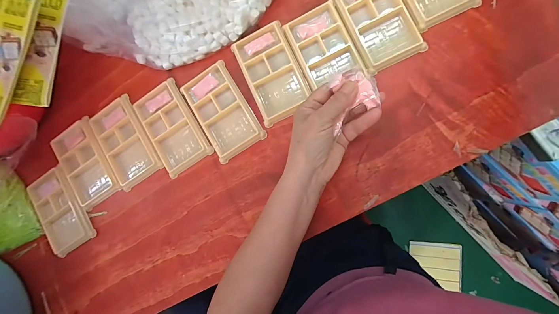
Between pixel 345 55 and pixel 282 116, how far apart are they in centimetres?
12.1

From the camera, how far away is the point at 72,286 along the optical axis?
40.5 cm

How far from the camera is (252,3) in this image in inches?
13.77

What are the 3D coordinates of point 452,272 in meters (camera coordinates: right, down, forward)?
(0.604, 0.405, 0.879)

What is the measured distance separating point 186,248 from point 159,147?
0.160 m

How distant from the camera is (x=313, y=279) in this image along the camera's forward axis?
41.1 centimetres

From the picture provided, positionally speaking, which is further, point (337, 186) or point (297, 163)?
point (337, 186)

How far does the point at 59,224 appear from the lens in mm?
403

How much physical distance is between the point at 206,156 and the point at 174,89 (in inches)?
4.61

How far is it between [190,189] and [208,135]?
0.088m

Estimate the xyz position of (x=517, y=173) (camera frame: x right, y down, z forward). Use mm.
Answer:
(487, 34, 514)

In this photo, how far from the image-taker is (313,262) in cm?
43.2

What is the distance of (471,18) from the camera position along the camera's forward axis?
0.324 metres

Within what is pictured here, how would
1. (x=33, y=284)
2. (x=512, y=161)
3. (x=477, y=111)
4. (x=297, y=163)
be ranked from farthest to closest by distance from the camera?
1. (x=512, y=161)
2. (x=33, y=284)
3. (x=477, y=111)
4. (x=297, y=163)

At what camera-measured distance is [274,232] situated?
272 mm

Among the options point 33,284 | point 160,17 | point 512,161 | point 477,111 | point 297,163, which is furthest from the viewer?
point 512,161

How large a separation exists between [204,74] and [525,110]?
428 millimetres

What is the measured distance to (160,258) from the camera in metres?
0.384

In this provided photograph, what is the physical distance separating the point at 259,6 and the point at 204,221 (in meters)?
0.322

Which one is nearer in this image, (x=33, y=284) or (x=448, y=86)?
(x=448, y=86)

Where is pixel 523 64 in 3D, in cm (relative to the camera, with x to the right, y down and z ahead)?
(30.3, -11.5, 31.2)

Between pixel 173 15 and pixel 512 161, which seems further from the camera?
pixel 512 161

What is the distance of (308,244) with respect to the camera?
17.94 inches
